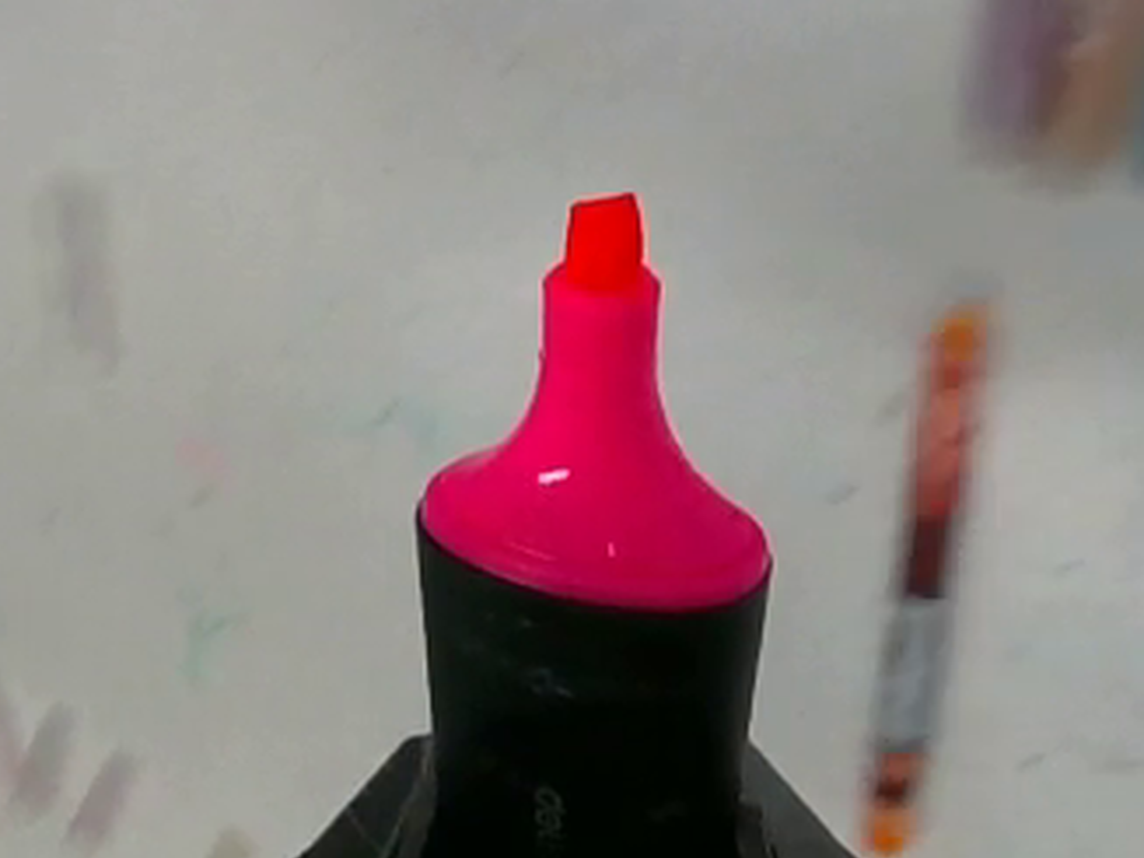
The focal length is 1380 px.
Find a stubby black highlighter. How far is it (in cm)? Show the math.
Pixel: (592, 586)
Endpoints: (432, 684), (753, 684)
Span in pixels = 753 - 432 = 321 px
Physical span ≈ 2.5 cm
Distance from the camera = focal length · physical span / span in pixels = 1380 · 2.5 / 321 = 10.7 cm
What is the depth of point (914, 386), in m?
0.261
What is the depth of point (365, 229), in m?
0.298
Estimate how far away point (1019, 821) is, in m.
0.279
